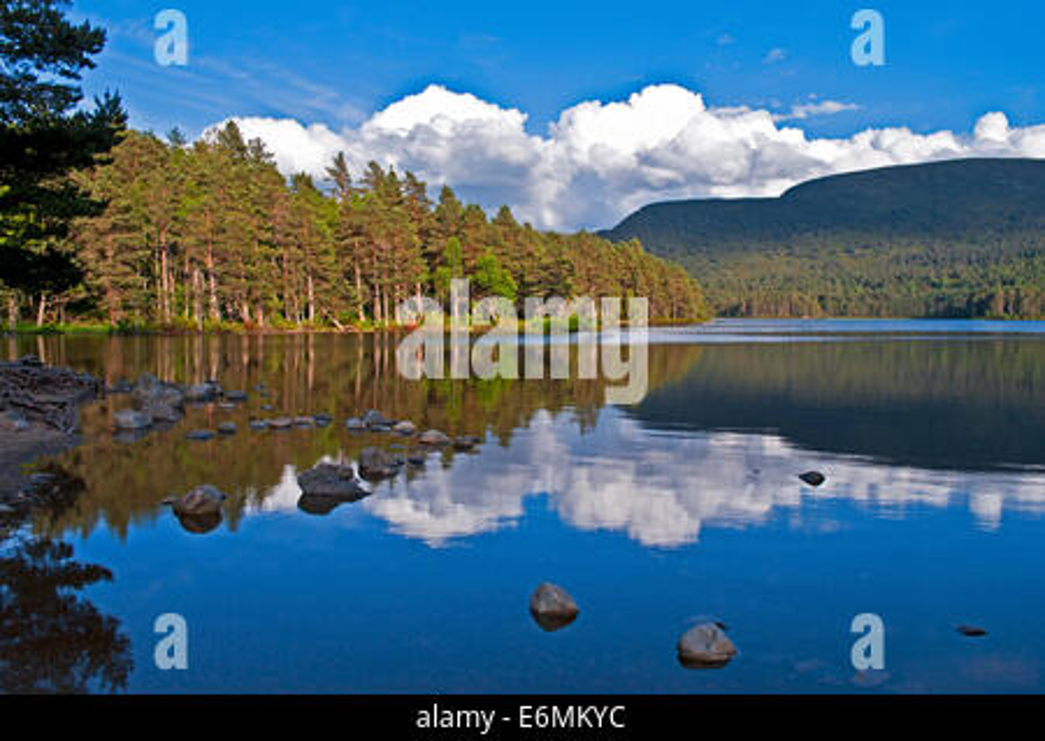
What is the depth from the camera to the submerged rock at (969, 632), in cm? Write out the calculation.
Opposite edges: (955, 629), (988, 632)
Actual span across the view ≈ 39.2 cm
Span in pixels = √((988 - 955)² + (632 - 629)²) = 33 px
Focal length ≈ 730 px
Distance = focal length × actual span / span in pixels = 730 × 39.2 / 33 = 867.2 cm
